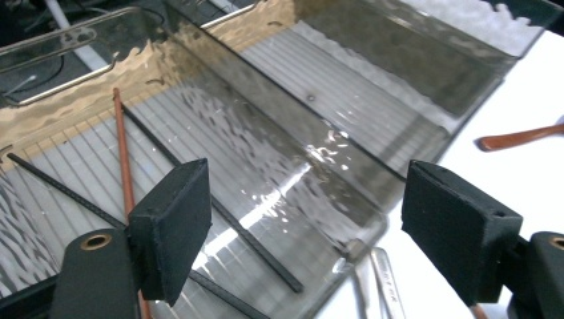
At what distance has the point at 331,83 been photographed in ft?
1.046

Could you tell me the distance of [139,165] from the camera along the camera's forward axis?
0.239m

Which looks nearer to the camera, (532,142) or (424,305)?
(424,305)

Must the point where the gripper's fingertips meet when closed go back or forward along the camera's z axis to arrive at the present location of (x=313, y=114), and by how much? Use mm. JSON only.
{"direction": "forward", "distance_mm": 76}

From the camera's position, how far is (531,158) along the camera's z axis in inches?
11.35

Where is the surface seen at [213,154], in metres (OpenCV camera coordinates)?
(-0.060, -0.004, 0.252)

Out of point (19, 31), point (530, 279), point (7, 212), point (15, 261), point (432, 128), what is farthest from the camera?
point (19, 31)

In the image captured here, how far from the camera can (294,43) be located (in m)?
0.354

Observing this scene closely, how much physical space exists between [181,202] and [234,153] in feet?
0.589

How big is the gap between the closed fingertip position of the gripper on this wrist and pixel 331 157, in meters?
0.092

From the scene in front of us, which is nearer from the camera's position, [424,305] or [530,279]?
[530,279]

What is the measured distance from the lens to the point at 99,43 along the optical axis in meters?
0.235

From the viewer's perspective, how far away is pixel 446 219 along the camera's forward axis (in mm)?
78

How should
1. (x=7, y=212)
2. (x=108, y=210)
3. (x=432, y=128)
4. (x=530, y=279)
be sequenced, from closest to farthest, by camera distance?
1. (x=530, y=279)
2. (x=7, y=212)
3. (x=108, y=210)
4. (x=432, y=128)

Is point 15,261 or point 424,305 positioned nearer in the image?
point 15,261

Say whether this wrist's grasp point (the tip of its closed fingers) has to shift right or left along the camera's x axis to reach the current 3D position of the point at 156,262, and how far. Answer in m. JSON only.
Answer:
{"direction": "left", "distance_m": 0.039}

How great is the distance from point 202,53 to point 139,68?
74 mm

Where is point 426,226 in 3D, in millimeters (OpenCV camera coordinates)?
(43, 20, 87)

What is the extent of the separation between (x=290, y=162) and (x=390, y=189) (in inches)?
2.58

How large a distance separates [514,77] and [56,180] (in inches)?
19.75

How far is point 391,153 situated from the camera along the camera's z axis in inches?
10.72

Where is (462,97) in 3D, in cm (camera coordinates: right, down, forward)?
(16.8, -5.8, 26.8)

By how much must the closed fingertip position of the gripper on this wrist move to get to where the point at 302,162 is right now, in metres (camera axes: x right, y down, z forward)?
(0.003, -0.005, 0.071)

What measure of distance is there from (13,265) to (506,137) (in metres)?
0.399

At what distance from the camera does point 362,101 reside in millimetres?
307

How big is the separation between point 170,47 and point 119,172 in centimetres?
11.1

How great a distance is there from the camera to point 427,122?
29.9 cm
